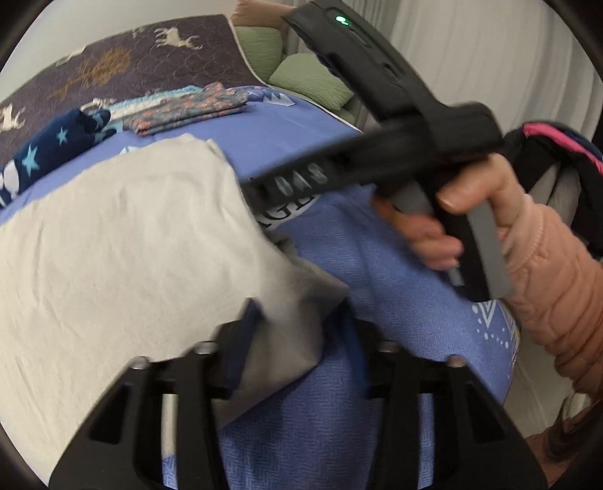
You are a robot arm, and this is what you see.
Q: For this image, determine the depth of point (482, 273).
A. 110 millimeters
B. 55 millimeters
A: A
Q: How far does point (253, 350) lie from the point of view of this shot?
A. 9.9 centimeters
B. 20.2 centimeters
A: A
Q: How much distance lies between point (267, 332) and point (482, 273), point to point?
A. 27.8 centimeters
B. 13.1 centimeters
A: B
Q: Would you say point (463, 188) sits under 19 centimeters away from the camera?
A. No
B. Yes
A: B
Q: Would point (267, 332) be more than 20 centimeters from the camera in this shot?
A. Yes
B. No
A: B
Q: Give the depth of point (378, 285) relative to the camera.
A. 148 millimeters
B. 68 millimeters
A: A
